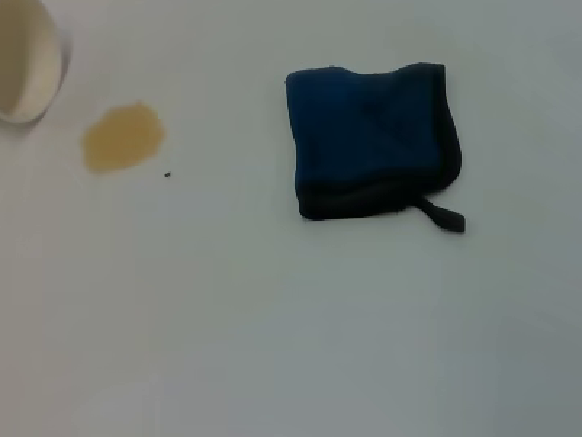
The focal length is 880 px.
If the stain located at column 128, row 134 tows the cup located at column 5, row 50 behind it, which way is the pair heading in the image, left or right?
Right.
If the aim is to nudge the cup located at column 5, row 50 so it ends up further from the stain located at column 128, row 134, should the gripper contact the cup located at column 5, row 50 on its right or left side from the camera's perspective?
Right.
